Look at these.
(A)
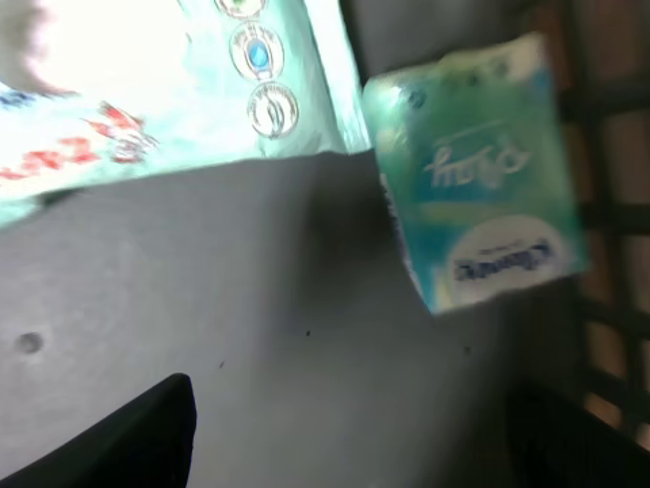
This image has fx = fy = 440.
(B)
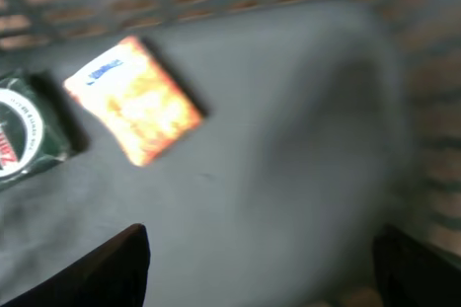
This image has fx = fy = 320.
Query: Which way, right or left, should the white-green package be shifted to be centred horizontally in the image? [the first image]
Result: left
